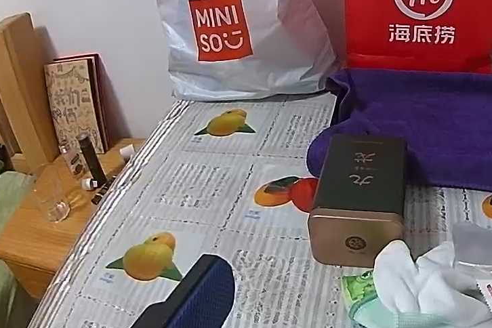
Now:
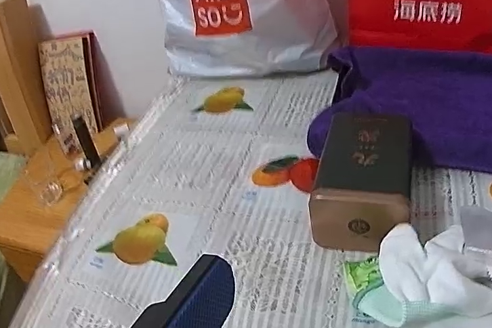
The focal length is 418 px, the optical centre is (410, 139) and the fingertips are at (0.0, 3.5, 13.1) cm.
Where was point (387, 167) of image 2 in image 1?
[382, 186]
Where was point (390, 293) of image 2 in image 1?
[384, 305]
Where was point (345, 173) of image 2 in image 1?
[343, 192]
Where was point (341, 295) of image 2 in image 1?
[340, 307]
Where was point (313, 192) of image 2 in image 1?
[312, 211]
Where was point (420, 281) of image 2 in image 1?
[411, 293]
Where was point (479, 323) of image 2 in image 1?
out of view
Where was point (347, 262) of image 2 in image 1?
[345, 277]
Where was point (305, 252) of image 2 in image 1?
[306, 268]
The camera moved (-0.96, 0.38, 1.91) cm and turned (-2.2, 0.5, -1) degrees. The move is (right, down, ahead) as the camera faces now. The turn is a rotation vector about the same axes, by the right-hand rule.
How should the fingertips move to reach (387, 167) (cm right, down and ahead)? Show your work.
Match in image 1: (382, 186)
Lens distortion: small
Without the rotation = (382, 186) rotated by (2.2, -0.5, 1) degrees = (378, 169)
Shift in x = 378 - 387 = -9 px, too small to triangulate
Depth ~ 34.2 cm
Right of the camera = (x - centre x) * depth / focal length = (387 - 410) * 34.2 / 418 = -1.9 cm
Down from the camera = (y - centre y) * depth / focal length = (167 - 139) * 34.2 / 418 = 2.3 cm
From the fingertips = (right, down, depth) - fingertips = (-1.9, 2.3, 34.2) - (0.0, 3.5, 13.1) = (-1.9, -1.2, 21.1) cm
Would the fingertips close on that exact spot? no
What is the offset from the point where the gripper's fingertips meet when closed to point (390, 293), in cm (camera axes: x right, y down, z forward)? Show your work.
Match in image 1: (384, 305)
Lens distortion: too large to triangulate
Depth ~ 25.8 cm
Right of the camera ~ -1.3 cm
Down from the camera ~ 9.9 cm
From the fingertips = (right, down, depth) - fingertips = (-1.3, 9.9, 25.8) - (0.0, 3.5, 13.1) = (-1.3, 6.4, 12.7) cm
Would the fingertips close on that exact spot? no
